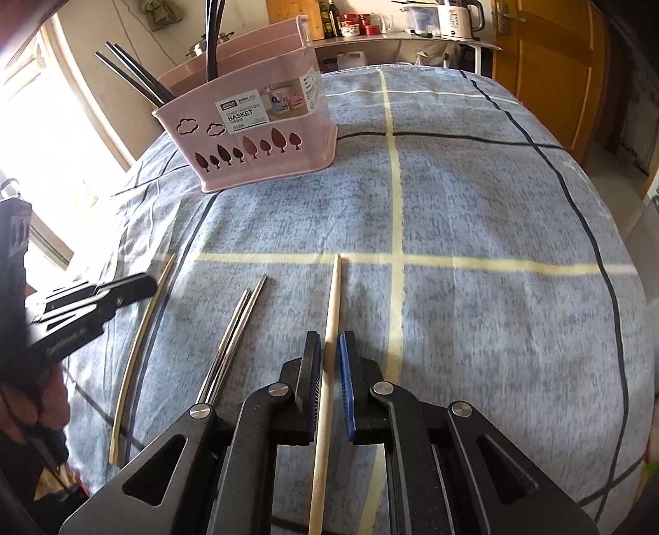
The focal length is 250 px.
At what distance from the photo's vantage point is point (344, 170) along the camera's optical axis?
0.645 feet

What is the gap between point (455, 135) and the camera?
0.200 m

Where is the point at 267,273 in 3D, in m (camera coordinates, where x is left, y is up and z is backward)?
(0.039, 0.002, -0.160)

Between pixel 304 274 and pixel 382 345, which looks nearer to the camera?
pixel 382 345

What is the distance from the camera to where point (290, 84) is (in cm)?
14.5

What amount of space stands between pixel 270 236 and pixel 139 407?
0.540ft

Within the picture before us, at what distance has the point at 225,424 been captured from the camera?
0.204 feet

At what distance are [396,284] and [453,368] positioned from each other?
0.055 meters

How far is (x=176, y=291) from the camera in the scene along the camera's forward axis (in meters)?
0.172

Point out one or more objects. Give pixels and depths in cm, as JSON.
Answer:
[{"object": "pink basket", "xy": [263, 164], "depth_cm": 21.2}, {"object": "label", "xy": [243, 112], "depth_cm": 16.4}, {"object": "blue checked cloth", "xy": [494, 205], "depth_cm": 14.6}]

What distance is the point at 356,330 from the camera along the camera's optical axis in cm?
12.8

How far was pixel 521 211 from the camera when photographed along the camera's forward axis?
0.457ft

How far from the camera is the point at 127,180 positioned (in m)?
0.360

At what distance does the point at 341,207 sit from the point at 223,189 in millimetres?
131

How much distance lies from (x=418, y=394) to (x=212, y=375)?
0.114m

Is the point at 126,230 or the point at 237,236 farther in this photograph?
the point at 126,230

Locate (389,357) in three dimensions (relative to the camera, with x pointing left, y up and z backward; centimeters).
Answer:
(-3.0, -4.0, -11.7)
